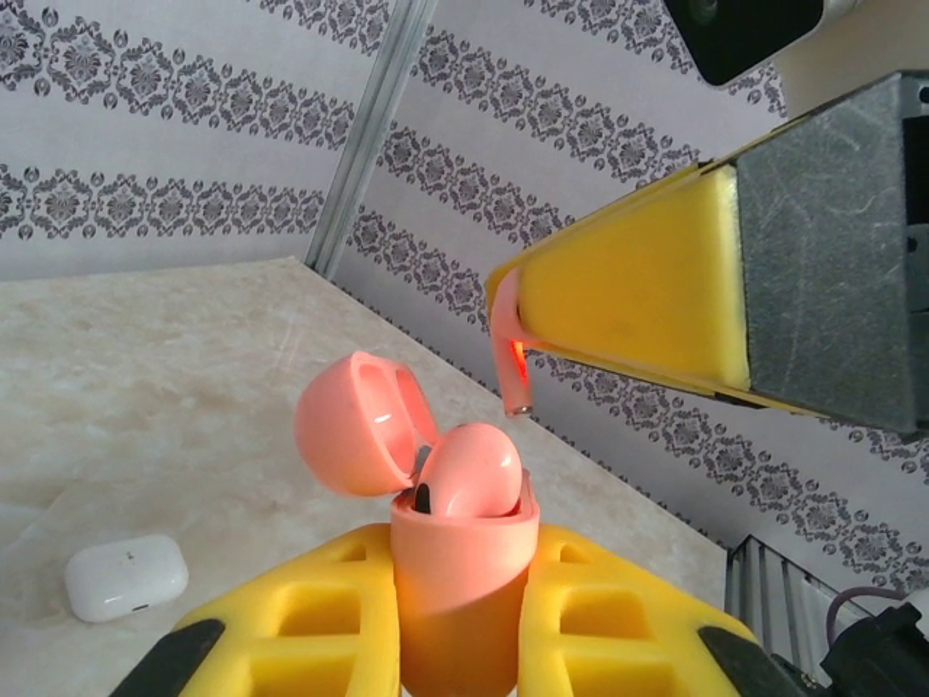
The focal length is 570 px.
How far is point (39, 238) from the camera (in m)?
0.541
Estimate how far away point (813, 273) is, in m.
0.090
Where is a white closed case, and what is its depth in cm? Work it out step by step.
Pixel: (127, 575)
Endpoints: (115, 540), (135, 610)
Size in the image = sqrt((135 - 115)**2 + (610 - 540)**2) = 73 px
Physical size ~ 4.2 cm
Depth = focal length * physical size / size in the image = 570 * 4.2 / 73 = 32.8 cm
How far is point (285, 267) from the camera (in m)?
0.815
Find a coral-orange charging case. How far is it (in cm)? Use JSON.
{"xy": [457, 581], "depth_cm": 7.3}
